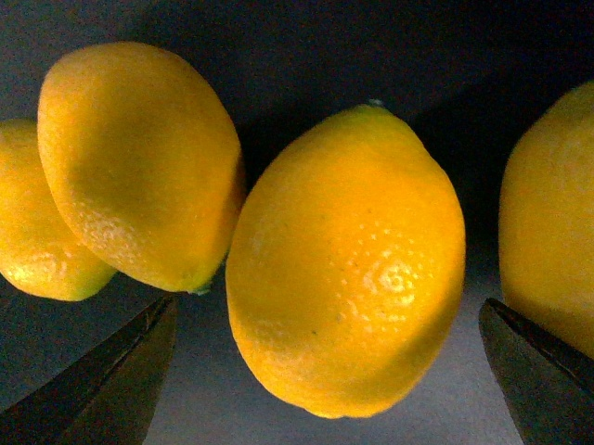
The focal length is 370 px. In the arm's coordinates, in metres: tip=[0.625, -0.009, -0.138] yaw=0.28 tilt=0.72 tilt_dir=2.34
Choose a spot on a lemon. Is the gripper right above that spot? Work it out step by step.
Lemon: pixel (345, 260)
Spot straight below the gripper: (326, 309)
Error right in the image ≈ 0.010 m
Error up in the image ≈ 0.013 m
Image right, in the arm's axes = (cos(yaw), sin(yaw)) = (cos(0.28), sin(0.28)) = (0.961, 0.276)
Image up, in the arm's axes = (-sin(yaw), cos(yaw)) = (-0.276, 0.961)
Move = error right * image right + error up * image up = 0.010 * (0.961, 0.276) + 0.013 * (-0.276, 0.961) = (0.006, 0.015) m
Goal = tip + move = (0.625, -0.009) + (0.006, 0.015) = (0.631, 0.006) m
Length of the move = sqrt(0.006^2 + 0.015^2) = 0.016 m
Lined up (within 0.02 m)? 0.016 < 0.02, so yes
